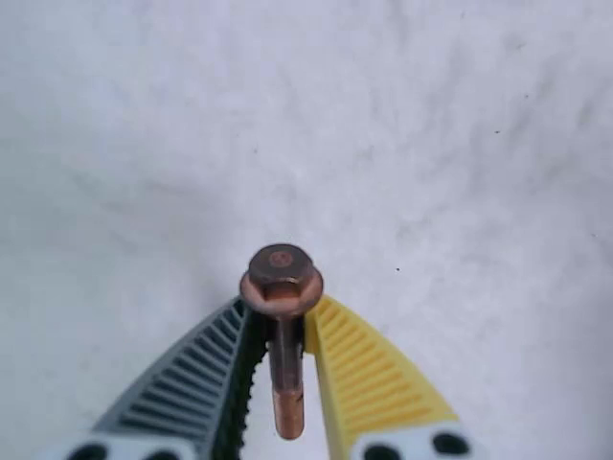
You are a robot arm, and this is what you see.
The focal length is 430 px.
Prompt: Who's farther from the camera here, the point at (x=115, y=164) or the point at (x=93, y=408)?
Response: The point at (x=93, y=408)

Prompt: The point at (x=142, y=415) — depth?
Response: Approx. 8.4cm

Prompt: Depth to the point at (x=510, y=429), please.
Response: Approx. 18.5cm

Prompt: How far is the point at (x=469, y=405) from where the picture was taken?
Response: Approx. 18.2cm

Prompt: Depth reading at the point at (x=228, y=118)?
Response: Approx. 14.6cm

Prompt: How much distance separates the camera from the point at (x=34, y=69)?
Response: Approx. 14.3cm

